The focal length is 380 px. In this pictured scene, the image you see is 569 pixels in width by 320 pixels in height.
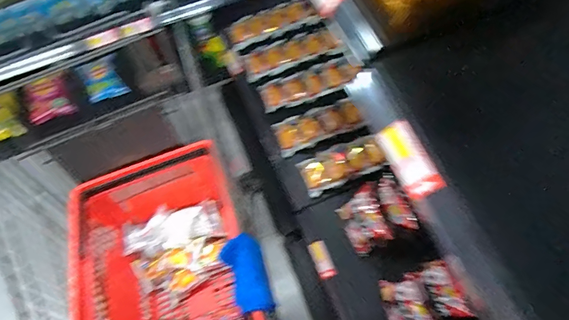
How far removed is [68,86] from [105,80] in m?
0.147

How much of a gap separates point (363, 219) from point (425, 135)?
39.5 cm

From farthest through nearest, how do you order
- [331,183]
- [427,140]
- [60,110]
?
[60,110]
[331,183]
[427,140]

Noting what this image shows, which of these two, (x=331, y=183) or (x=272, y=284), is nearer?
(x=331, y=183)

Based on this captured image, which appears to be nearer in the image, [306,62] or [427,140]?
[427,140]

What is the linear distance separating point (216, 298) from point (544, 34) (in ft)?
2.643

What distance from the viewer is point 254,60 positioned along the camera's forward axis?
121.5cm

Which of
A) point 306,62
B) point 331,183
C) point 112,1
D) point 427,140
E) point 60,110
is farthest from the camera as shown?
point 60,110

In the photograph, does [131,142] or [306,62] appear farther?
[306,62]

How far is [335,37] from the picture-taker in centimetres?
117.9

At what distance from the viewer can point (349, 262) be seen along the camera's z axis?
125.2 centimetres

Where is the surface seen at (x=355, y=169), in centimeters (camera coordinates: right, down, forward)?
(19.0, 2.5, 102.4)

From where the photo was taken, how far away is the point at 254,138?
4.634 ft

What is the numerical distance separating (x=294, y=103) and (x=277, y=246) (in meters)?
0.523

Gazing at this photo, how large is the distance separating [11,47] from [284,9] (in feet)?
3.089

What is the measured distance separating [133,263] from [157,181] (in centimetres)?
20.1

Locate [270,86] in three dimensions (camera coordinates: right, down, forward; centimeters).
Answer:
(-4.3, -21.9, 114.1)

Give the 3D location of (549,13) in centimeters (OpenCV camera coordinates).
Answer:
(32.1, -17.7, 46.6)

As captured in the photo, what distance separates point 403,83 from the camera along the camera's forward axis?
525mm

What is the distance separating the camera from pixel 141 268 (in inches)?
36.55

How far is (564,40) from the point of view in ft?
1.532

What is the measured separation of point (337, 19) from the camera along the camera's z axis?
117.4 centimetres

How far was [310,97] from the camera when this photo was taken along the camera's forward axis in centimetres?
113.7
